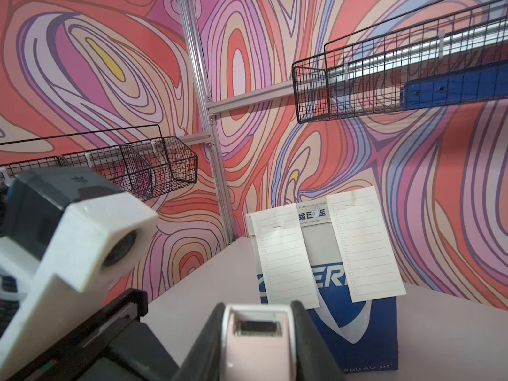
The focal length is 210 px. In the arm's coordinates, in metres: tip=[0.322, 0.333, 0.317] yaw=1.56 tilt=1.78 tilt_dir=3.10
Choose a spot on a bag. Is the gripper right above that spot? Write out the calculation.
Bag: pixel (362, 339)
Going straight down, the gripper lands at: (262, 313)
Error right in the picture ~ 0.123 m
Error up in the picture ~ 0.183 m (measured parallel to the ground, though from here the point appears below the landing spot)
Picture right, in the arm's axes = (cos(yaw), sin(yaw)) = (cos(1.56), sin(1.56)) = (0.011, 1.000)
Picture up, in the arm's axes = (-sin(yaw), cos(yaw)) = (-1.000, 0.011)
Move = error right * picture right + error up * picture up = 0.123 * (0.011, 1.000) + 0.183 * (-1.000, 0.011) = (-0.182, 0.125) m
Target = tip + move = (0.322, 0.333) + (-0.182, 0.125) = (0.140, 0.458) m
Length of the move = sqrt((-0.182)**2 + 0.125**2) = 0.221 m
Lined up (within 0.02 m)? 0.221 >= 0.02, so no
